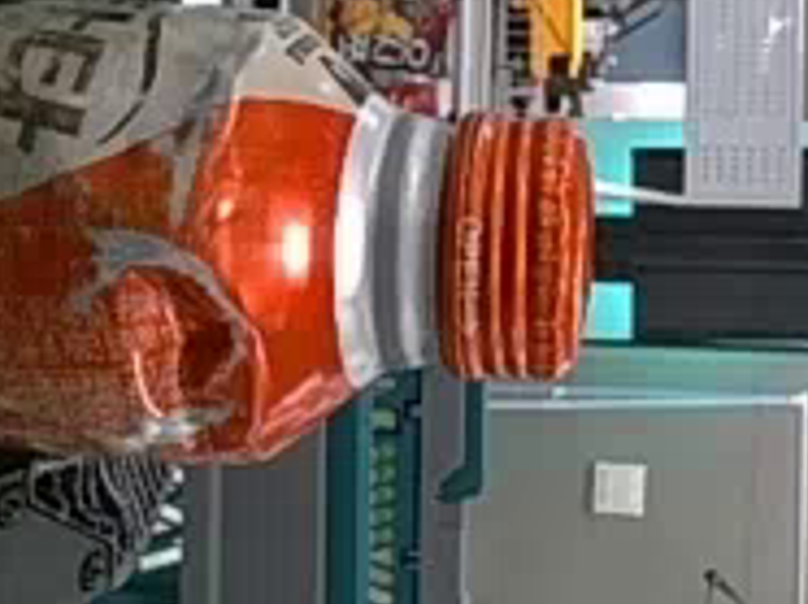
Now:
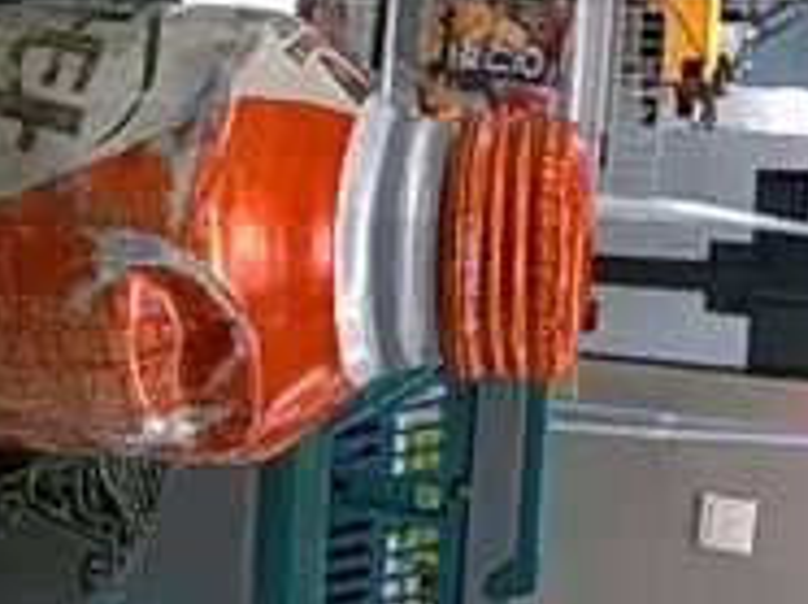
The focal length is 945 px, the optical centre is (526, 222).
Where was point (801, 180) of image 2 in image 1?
[674, 157]
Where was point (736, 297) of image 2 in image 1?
[620, 267]
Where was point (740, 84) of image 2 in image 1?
[604, 80]
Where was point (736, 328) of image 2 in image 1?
[620, 295]
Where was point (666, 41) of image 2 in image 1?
[533, 38]
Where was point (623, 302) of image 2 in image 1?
hidden
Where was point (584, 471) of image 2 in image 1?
hidden
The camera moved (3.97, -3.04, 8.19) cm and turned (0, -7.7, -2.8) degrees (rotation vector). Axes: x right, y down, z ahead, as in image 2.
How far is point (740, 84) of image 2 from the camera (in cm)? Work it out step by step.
Same point in image 1: (604, 80)
Lens distortion: small
With the camera's turn undone = (604, 80) rotated by (0, 7.7, 2.8) degrees = (741, 84)
Parallax in x = 741 - 740 = 1 px, too small to triangulate
Depth ≈ 808.5 cm
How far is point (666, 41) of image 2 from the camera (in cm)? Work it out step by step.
Same point in image 1: (533, 38)
Lens distortion: small
With the camera's turn undone = (533, 38) rotated by (0, 7.7, 2.8) degrees = (670, 40)
Parallax in x = 670 - 666 = 4 px, too small to triangulate
Depth ≈ 785.8 cm
